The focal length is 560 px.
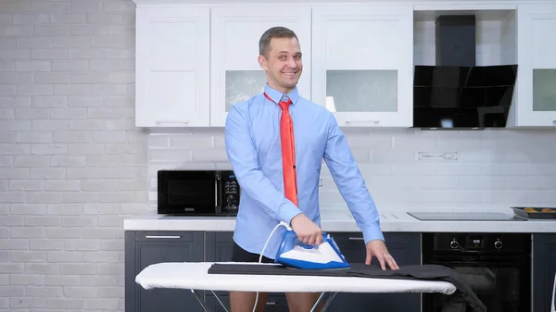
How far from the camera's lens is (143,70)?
3434 mm

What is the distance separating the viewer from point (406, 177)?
378 cm

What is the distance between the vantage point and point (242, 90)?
11.3 ft

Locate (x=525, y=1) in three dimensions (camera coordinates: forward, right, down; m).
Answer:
(3.39, 1.49, -0.93)

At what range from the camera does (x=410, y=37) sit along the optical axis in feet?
11.2

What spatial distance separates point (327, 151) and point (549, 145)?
7.19 ft

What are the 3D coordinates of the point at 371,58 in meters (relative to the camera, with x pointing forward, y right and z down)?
(3.40, 0.56, -0.59)

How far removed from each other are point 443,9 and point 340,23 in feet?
2.10

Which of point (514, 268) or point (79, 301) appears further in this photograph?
point (79, 301)

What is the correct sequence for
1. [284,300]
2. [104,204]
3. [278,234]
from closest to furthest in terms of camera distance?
[278,234], [284,300], [104,204]

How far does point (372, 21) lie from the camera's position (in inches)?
134

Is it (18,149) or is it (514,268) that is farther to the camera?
(18,149)

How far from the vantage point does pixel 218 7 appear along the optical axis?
343 centimetres

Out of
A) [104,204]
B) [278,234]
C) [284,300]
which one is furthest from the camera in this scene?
[104,204]

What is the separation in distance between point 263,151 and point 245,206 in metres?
0.23

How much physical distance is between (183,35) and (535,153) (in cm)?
240

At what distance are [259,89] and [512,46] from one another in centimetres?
159

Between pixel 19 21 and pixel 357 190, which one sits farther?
pixel 19 21

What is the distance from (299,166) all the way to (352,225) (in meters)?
1.15

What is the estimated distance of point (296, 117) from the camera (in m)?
2.14

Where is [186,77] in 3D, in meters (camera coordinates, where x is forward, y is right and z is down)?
(3.43, -0.55, -0.48)

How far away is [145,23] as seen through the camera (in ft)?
11.3

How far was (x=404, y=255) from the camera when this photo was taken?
10.4ft
